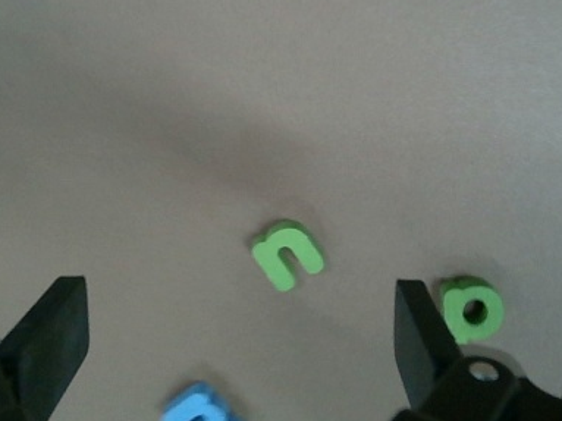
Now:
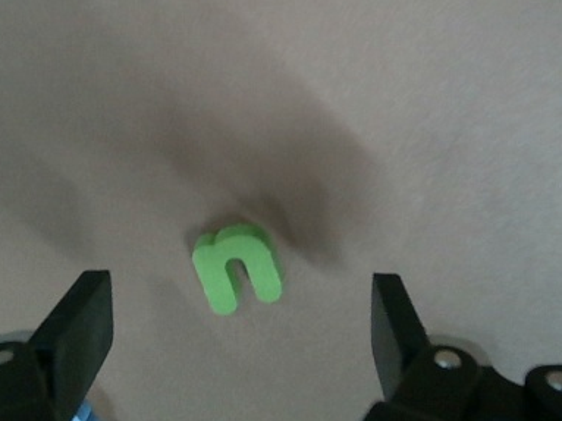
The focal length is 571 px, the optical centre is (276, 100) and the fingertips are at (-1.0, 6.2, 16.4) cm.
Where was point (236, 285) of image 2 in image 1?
[290, 267]
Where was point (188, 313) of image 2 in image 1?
[253, 290]
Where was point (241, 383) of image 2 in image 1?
[313, 341]
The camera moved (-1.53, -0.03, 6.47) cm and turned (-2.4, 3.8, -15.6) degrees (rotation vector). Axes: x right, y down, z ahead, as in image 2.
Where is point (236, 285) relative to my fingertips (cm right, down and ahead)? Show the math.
In image 1: (290, 267)
Lens distortion: small
Corrected for the turn = (290, 267) rotated by (2.4, -3.8, 15.6) degrees = (211, 235)
Parallax in y = 235 − 285 = -50 px
Pixels from centre = 235 − 100 = 135 px
Depth = (focal length × move down − pixels from centre × move ahead) ÷ parallax = (571 × (-0.03) − 135 × 6.47) ÷ (-50) = (-17.13 − 873.45) ÷ (-50) = -890.58 ÷ (-50) = 17.8 cm
Right of the camera = (x − centre x) × depth ÷ focal length = (236 − 276) × 17.8 ÷ 571 = -1.2 cm
Down from the camera = (y − centre y) × depth ÷ focal length = (285 − 100) × 17.8 ÷ 571 = 5.8 cm
Offset = (right, down, depth) − fingertips = (-1.2, 5.8, 17.8) − (-1.0, 6.2, 16.4) = (-0.2, -0.4, 1.4) cm
Would the fingertips close on that exact spot? maybe
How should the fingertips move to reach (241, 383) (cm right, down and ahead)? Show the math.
In image 1: (313, 341)
Lens distortion: small
Corrected for the turn = (313, 341) rotated by (2.4, -3.8, 15.6) degrees = (213, 310)
Parallax in y = 310 − 383 = -73 px
Pixels from centre = 310 − 100 = 210 px
Depth = (focal length × move down − pixels from centre × move ahead) ÷ parallax = (571 × (-0.03) − 210 × 6.47) ÷ (-73) = (-17.13 − 1358.7) ÷ (-73) = -1375.83 ÷ (-73) = 18.8 cm
Right of the camera = (x − centre x) × depth ÷ focal length = (241 − 276) × 18.8 ÷ 571 = -1.2 cm
Down from the camera = (y − centre y) × depth ÷ focal length = (383 − 100) × 18.8 ÷ 571 = 9.3 cm
Offset = (right, down, depth) − fingertips = (-1.2, 9.3, 18.8) − (-1.0, 6.2, 16.4) = (-0.2, 3.1, 2.4) cm
Would the fingertips close on that exact spot? no
